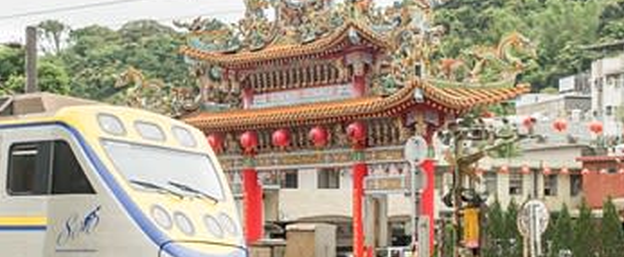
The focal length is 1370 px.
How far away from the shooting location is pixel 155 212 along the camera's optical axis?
16.6m

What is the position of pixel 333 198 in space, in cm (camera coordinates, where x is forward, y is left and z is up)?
(5844, -92, -298)

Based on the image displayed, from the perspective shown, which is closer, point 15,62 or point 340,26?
point 340,26

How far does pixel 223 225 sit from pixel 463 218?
8196 mm

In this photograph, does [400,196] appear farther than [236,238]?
Yes

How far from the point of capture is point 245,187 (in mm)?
39714

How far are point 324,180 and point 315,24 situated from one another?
24037 mm

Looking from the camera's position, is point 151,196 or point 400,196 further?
point 400,196

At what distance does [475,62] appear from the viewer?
117 ft

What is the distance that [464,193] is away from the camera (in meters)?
24.7

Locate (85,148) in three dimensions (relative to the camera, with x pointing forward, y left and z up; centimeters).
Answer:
(1680, 276, -24)

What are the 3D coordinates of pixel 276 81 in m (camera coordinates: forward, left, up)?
(38.50, 1.00, 1.31)

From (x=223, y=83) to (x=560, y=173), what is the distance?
114 feet

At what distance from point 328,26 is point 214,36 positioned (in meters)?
4.67

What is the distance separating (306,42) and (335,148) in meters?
2.95

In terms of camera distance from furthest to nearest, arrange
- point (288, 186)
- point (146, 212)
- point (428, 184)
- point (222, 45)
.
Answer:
point (288, 186) > point (222, 45) > point (428, 184) > point (146, 212)

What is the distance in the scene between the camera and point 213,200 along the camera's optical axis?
1777cm

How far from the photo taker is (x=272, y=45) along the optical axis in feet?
124

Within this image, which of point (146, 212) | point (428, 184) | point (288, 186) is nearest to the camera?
point (146, 212)

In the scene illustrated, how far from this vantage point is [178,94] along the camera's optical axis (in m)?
40.8

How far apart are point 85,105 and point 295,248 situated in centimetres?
727

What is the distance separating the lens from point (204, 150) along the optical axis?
61.0 feet

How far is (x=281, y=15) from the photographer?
37.6 metres
